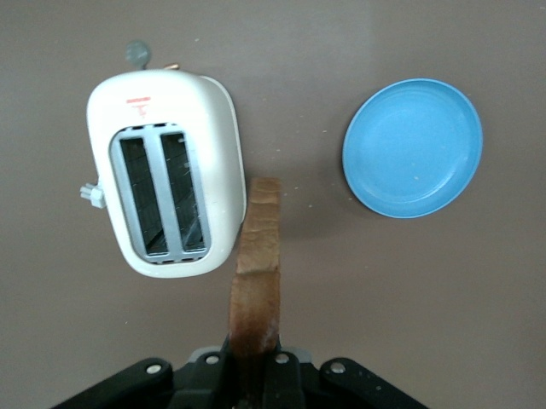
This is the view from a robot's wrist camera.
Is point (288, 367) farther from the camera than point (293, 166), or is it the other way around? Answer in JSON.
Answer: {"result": "point (293, 166)"}
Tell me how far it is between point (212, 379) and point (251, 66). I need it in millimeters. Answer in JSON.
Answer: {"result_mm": 434}
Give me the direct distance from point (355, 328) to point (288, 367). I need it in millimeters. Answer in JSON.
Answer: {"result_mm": 517}
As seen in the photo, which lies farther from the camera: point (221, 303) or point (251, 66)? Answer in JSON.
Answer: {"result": "point (221, 303)"}
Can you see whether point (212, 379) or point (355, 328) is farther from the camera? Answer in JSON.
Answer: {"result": "point (355, 328)"}
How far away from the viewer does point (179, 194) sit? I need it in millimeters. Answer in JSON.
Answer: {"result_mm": 366}
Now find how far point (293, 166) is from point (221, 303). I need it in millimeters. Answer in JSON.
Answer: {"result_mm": 268}
